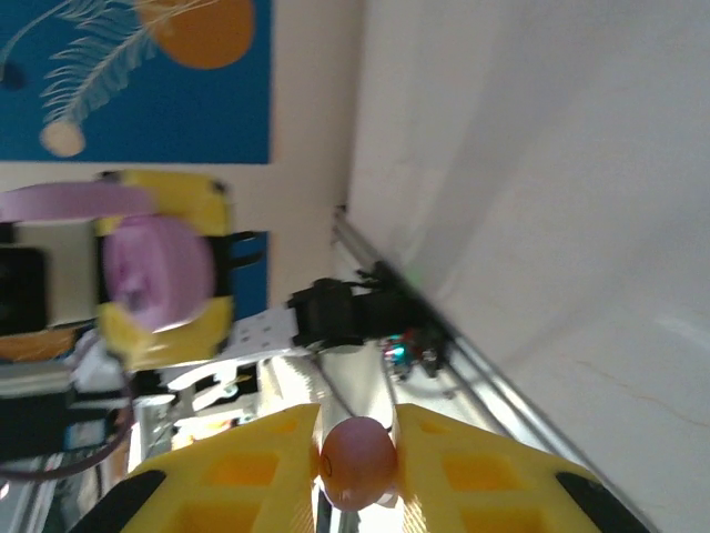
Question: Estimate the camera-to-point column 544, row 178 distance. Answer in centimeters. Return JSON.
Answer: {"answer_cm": 34.6}

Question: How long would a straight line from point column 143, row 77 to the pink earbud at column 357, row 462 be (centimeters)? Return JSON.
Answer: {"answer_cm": 70.0}

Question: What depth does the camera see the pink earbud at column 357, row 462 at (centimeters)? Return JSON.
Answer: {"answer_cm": 8.3}

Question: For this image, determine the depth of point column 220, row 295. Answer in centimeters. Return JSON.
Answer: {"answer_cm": 17.4}

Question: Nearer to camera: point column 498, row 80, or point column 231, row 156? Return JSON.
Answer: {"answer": "point column 498, row 80"}

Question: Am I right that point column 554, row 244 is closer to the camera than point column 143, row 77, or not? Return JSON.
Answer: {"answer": true}

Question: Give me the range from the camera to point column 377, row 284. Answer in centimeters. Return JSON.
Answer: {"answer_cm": 61.9}

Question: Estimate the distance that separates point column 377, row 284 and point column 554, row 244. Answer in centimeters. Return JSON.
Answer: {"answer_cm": 30.8}

